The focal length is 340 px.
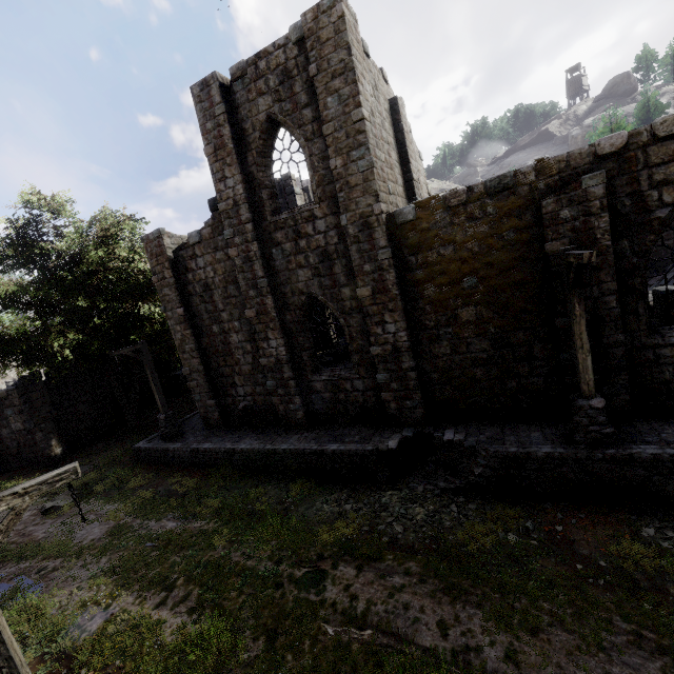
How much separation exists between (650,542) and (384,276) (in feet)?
28.2

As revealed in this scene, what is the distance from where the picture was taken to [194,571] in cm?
858

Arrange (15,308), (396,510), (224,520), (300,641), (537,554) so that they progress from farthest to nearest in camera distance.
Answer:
(15,308) → (224,520) → (396,510) → (537,554) → (300,641)

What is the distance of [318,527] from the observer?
30.4 feet

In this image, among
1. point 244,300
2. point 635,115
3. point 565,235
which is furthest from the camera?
point 635,115

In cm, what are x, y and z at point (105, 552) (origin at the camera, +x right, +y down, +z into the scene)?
(-684, 638, 998)

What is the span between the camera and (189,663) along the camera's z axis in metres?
6.29

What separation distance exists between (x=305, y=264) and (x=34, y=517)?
1418cm

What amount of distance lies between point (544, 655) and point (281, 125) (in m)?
14.5

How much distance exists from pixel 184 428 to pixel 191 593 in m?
10.3

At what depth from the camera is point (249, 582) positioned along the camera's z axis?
7.92 meters

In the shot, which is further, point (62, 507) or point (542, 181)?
point (62, 507)

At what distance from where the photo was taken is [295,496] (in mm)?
10672

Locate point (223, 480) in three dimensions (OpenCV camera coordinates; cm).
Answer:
(-428, 543, 1273)

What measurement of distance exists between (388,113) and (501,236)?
7942 mm

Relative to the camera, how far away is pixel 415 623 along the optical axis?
6246 millimetres

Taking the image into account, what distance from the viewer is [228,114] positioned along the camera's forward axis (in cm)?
1157

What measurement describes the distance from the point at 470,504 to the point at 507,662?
12.0 feet

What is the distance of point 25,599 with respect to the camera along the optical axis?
877 centimetres

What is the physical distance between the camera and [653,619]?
5543 millimetres

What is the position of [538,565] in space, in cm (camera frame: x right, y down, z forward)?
(410, 464, 685)

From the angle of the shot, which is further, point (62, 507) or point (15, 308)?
point (15, 308)

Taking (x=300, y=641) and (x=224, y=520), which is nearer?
(x=300, y=641)
